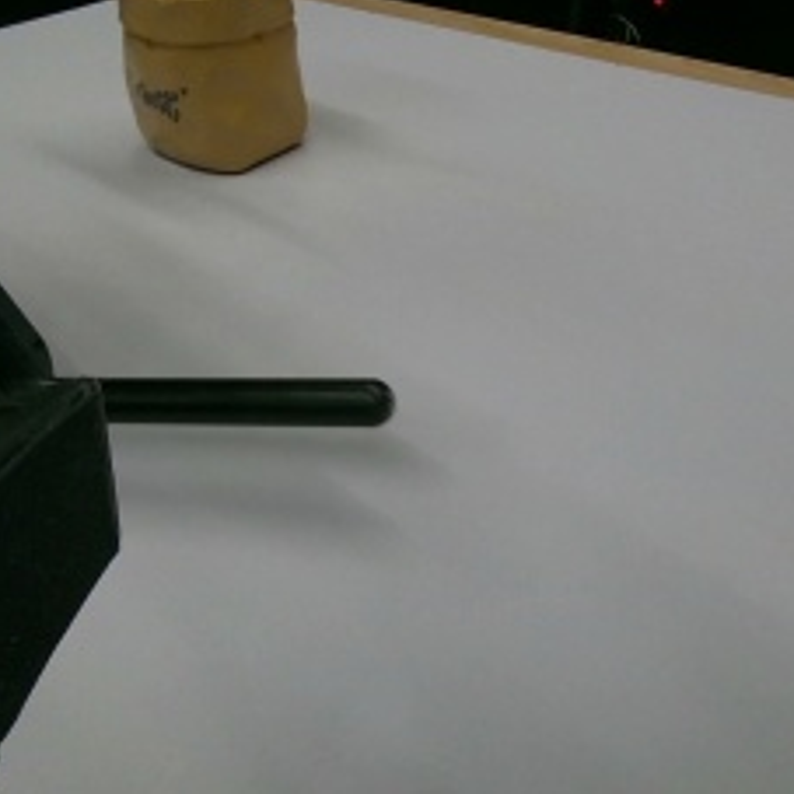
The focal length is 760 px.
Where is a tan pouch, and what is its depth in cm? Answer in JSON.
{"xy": [208, 64], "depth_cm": 31.7}
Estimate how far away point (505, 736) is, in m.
0.15
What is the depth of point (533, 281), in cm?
27.0
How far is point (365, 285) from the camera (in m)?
0.27
